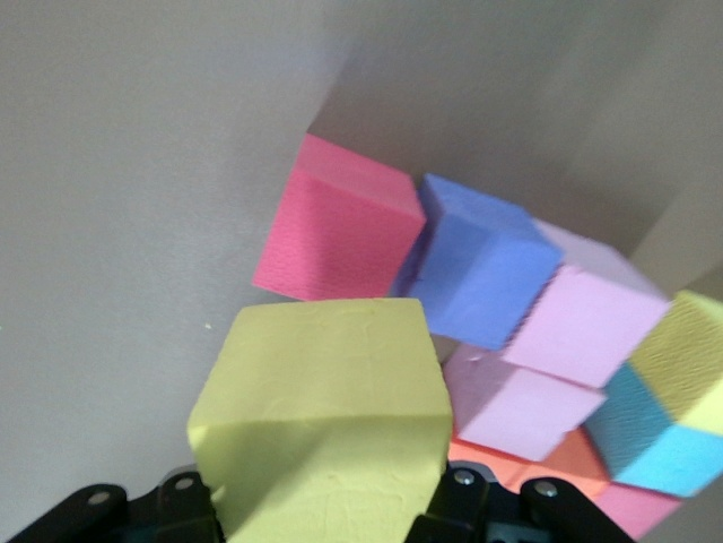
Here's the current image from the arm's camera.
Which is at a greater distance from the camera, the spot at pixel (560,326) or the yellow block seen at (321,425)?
spot at pixel (560,326)
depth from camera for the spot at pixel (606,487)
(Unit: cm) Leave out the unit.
28.7
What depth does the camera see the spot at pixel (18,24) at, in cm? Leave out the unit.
19.5
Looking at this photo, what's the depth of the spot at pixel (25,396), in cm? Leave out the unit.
31.0
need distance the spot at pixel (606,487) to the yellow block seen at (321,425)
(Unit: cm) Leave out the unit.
27.4
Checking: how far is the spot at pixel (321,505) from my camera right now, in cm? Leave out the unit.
10.8
